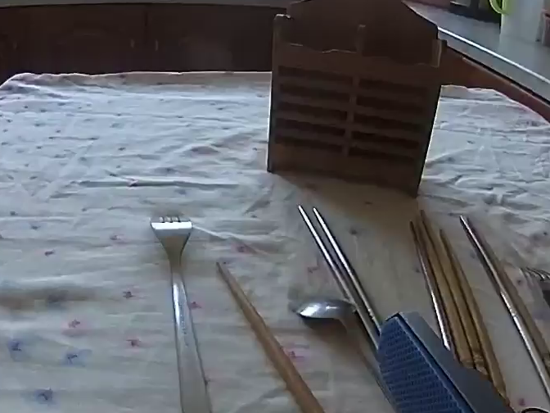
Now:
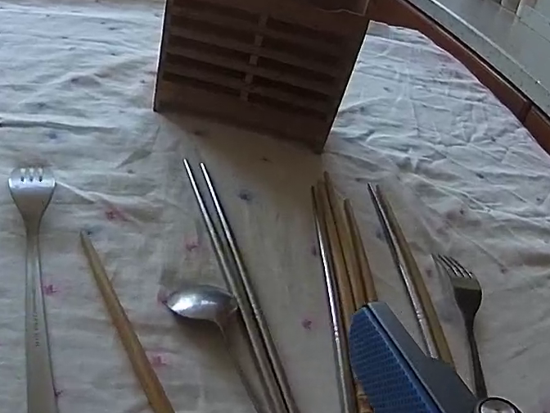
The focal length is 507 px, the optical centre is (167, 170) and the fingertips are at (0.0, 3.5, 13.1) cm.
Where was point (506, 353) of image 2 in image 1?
out of view
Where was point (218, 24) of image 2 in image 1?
[318, 88]
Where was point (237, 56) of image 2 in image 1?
[337, 116]
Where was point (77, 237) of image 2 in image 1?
[214, 265]
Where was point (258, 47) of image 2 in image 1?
[353, 106]
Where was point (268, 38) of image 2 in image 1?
[361, 96]
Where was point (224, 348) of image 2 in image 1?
[348, 342]
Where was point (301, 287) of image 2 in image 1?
[409, 296]
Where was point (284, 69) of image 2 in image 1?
[377, 123]
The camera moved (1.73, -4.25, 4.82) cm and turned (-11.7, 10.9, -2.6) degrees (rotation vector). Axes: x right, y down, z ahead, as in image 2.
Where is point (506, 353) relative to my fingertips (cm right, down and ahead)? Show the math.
In image 1: out of view, so can't triangulate
Depth by eye ≈ 24.4 cm
Right of the camera ≈ 20.8 cm
Down from the camera ≈ 11.2 cm
From the fingertips = (right, down, depth) - fingertips = (20.8, 11.2, 24.4) - (0.0, 3.5, 13.1) = (20.8, 7.7, 11.3) cm
If I closed now, would that point be between the fingertips? no
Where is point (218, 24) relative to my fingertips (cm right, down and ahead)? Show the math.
In image 1: (318, 88)
Lens distortion: small
With the camera's turn undone = (318, 88) rotated by (11.7, -10.9, 2.6) degrees = (228, -13)
Disparity in y = -13 - 24 = -37 px
Pixels from centre = -13 - 170 = -183 px
Depth = (focal length · move down - pixels from centre · move ahead) / disparity = (507 · (-4.25) - (-183) · 4.82) / (-37) = (-2154.75 - (-882.06)) / (-37) = -1272.69 / (-37) = 34.4 cm
Right of the camera ≈ 3.6 cm
Down from the camera ≈ -10.2 cm
From the fingertips = (right, down, depth) - fingertips = (3.6, -10.2, 34.4) - (0.0, 3.5, 13.1) = (3.6, -13.7, 21.3) cm
If I closed now, would that point be between the fingertips? no
